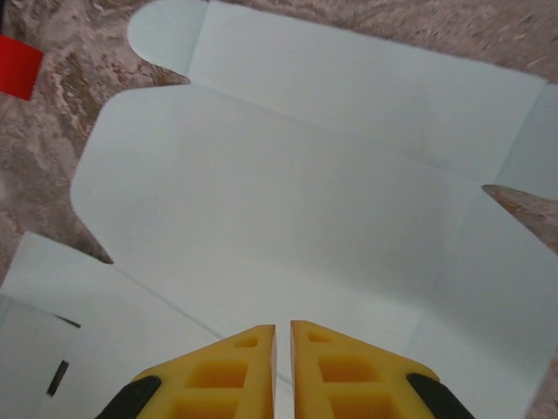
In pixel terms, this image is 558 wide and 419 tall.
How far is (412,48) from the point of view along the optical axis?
139 mm

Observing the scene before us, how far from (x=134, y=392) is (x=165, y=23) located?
186 mm

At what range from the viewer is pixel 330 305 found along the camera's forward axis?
13.8 cm

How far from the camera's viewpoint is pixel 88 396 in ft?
0.569

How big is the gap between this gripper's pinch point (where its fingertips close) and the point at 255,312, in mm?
57

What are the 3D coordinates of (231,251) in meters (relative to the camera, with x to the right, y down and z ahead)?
(-0.022, 0.019, 0.156)

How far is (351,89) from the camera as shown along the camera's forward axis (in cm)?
14.5

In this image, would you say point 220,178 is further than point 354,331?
Yes

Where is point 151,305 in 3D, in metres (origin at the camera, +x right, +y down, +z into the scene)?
(-0.063, 0.047, 0.167)

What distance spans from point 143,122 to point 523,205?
0.579 feet

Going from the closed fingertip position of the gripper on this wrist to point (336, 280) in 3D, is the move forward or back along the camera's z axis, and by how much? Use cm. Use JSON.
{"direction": "forward", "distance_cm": 4.6}

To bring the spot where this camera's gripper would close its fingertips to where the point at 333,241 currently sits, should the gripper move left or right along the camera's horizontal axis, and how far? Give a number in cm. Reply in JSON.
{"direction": "right", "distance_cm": 2.1}

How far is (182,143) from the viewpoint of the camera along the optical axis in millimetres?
171

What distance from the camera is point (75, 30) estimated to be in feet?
0.677

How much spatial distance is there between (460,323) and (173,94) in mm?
167

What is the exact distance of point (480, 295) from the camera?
12.1 cm

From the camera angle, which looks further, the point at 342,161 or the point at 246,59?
the point at 246,59

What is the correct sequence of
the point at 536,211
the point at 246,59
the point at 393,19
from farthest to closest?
the point at 246,59 > the point at 393,19 > the point at 536,211

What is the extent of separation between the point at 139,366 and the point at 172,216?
75 mm

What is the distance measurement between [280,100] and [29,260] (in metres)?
0.173

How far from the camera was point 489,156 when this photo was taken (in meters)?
0.125

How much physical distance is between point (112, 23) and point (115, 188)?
9.9 cm

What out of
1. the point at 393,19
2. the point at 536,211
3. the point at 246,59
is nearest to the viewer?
the point at 536,211

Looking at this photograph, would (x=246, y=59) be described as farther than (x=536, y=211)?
Yes

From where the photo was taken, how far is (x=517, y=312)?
0.117 meters

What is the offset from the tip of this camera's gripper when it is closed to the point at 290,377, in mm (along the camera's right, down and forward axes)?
(3, 34, 48)

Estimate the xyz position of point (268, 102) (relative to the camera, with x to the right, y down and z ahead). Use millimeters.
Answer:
(-5, -50, 158)
